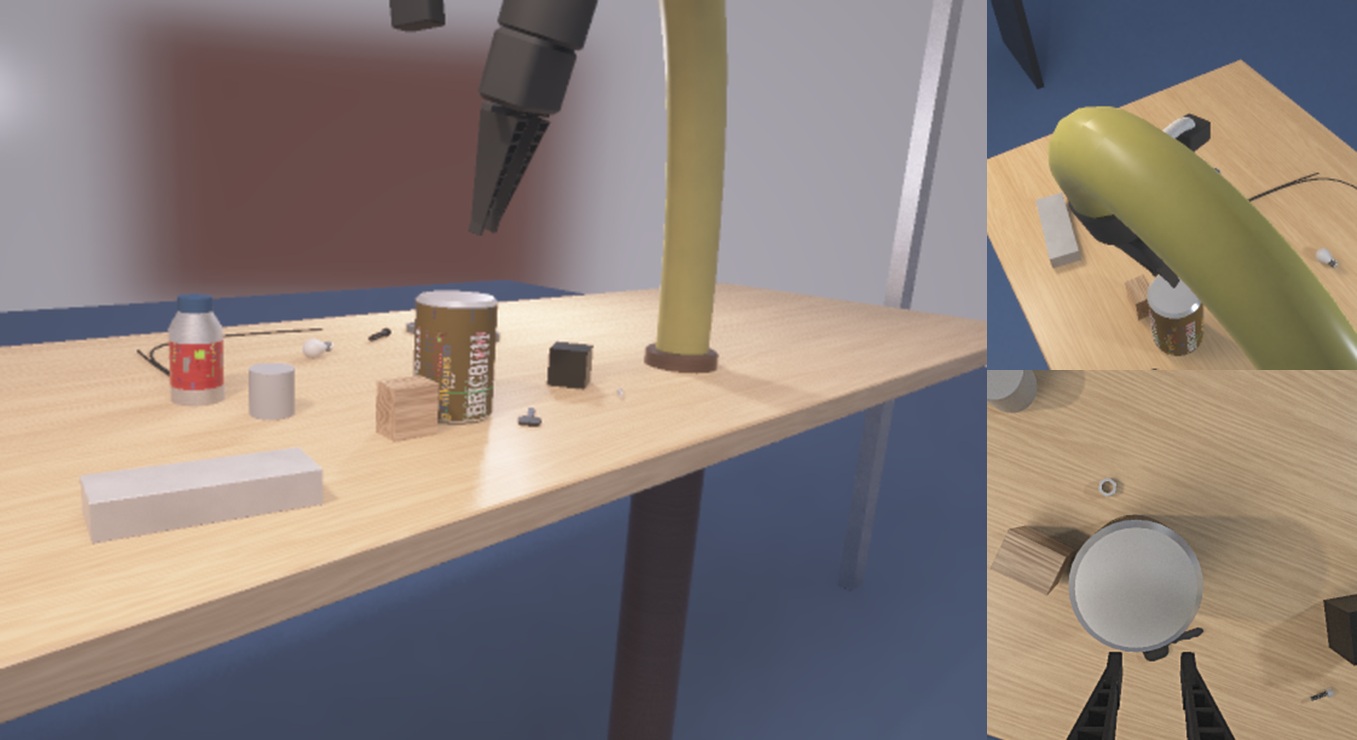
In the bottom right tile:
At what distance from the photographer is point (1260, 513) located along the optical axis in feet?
1.115

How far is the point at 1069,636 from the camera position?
0.337 m

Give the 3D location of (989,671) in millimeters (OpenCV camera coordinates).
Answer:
(-148, 95, 334)

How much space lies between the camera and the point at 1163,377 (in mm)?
320

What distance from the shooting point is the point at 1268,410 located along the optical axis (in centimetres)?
33.0

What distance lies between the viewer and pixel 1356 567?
353 millimetres

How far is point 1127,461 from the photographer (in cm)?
32.5

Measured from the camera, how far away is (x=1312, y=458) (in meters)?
0.338

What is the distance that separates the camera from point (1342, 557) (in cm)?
35.1

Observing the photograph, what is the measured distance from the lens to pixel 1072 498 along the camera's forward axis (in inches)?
12.75
